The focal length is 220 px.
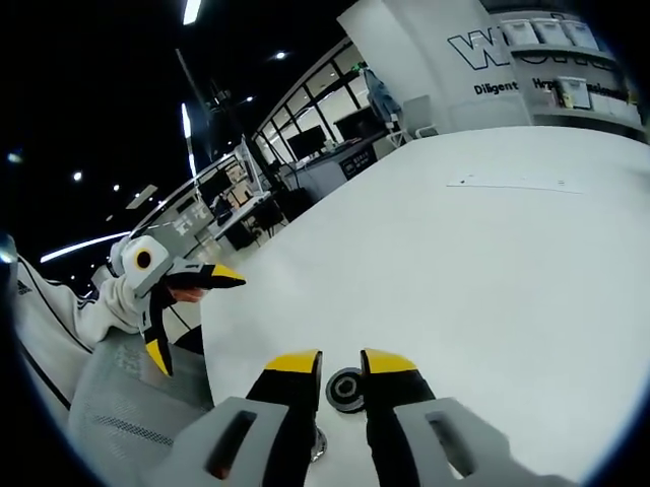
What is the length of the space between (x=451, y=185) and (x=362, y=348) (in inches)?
14.58

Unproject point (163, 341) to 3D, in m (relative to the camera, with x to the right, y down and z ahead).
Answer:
(-0.202, 0.108, 0.171)

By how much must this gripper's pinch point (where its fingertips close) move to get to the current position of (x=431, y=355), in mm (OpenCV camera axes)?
(79, 32, 34)

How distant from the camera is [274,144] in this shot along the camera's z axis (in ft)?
16.32

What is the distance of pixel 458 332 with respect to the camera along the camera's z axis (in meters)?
0.16

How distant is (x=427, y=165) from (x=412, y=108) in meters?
1.89

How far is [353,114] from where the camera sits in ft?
9.51

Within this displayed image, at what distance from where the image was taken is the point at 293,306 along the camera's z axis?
31.6cm

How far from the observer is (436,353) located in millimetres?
158

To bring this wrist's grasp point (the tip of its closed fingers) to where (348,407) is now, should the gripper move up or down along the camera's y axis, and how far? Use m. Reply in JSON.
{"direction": "down", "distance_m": 0.065}

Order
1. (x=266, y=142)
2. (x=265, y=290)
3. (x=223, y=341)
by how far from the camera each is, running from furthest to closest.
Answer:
(x=266, y=142), (x=265, y=290), (x=223, y=341)

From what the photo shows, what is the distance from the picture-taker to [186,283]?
0.24 m

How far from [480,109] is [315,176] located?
1922mm

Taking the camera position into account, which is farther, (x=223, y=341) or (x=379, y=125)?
(x=379, y=125)

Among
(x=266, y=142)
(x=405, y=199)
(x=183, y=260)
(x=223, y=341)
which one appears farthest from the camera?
(x=266, y=142)

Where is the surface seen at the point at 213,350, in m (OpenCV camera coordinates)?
(-0.218, 0.181, 0.306)

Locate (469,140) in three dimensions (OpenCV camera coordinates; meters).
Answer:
(0.479, -0.391, 0.591)

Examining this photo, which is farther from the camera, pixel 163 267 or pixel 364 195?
pixel 364 195

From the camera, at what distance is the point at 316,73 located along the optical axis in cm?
299.1

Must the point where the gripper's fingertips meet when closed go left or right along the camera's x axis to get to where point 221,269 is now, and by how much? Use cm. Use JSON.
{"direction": "left", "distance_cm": 15.1}

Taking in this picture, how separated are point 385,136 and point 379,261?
2327 millimetres

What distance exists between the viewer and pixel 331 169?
7.007 feet

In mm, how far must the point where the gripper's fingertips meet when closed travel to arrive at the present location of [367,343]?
91

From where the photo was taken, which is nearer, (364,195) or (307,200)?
(364,195)

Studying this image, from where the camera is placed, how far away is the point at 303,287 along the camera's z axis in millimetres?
345

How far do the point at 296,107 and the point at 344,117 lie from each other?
1.66 metres

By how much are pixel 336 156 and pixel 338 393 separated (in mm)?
2132
